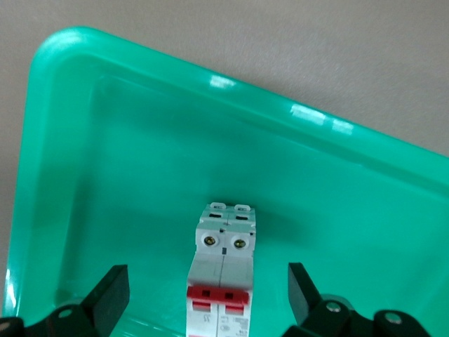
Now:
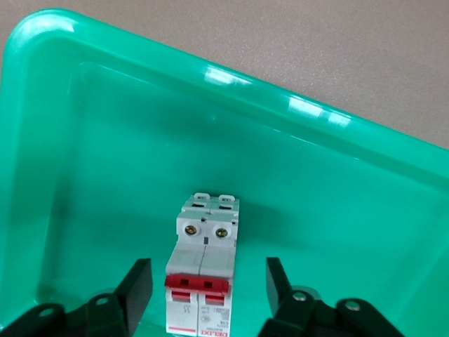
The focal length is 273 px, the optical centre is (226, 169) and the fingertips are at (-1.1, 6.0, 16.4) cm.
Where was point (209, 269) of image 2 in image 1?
[229, 280]
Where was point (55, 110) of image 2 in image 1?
[76, 122]
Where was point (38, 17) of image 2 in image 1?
[62, 34]
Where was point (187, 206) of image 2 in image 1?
[205, 217]
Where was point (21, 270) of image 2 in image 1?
[41, 275]
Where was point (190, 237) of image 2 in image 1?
[209, 248]
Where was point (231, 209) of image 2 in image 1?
[247, 219]
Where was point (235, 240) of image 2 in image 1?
[253, 250]
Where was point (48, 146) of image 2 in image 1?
[69, 154]
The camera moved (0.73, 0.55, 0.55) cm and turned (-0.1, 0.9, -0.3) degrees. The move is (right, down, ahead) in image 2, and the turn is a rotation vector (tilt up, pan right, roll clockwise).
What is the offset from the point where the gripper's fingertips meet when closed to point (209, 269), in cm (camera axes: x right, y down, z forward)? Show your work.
In image 1: (229, 280)
Lens distortion: small
Without the rotation = (229, 280) rotated by (0.1, -0.9, 0.3) degrees = (224, 279)
Shift in x = 224 - 209 = 15 px
Pixels from centre = 224 - 226 = -2 px
Depth = (focal length · move right - pixels from centre · move ahead) / shift = (273 · 0.73 - (-2) · 0.55) / 15 = (199.29 - (-1.1)) / 15 = 200.39 / 15 = 13.4 cm
Right of the camera = (x - centre x) · depth / focal length = (209 - 226) · 13.4 / 273 = -0.8 cm
Down from the camera = (y - centre y) · depth / focal length = (269 - 169) · 13.4 / 273 = 4.9 cm
From the fingertips = (right, down, depth) - fingertips = (-0.8, 4.9, 13.4) - (-1.1, 6.0, 16.4) = (0.3, -1.1, -3.0) cm
Would closing now pinch that exact spot? maybe
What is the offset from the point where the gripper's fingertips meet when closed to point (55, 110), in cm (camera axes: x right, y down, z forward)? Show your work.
In image 1: (76, 122)
Lens distortion: small
Without the rotation = (76, 122) rotated by (0.1, -0.9, 0.3) degrees = (71, 120)
Shift in x = 71 - 55 = 16 px
Pixels from centre = 71 - 226 = -155 px
Depth = (focal length · move right - pixels from centre · move ahead) / shift = (273 · 0.73 - (-155) · 0.55) / 16 = (199.29 - (-85.25)) / 16 = 284.54 / 16 = 17.8 cm
Right of the camera ≈ -11.3 cm
Down from the camera ≈ -3.9 cm
From the fingertips = (right, down, depth) - fingertips = (-11.3, -3.9, 17.8) - (-1.1, 6.0, 16.4) = (-10.2, -9.9, 1.4) cm
Would closing now pinch that exact spot? no
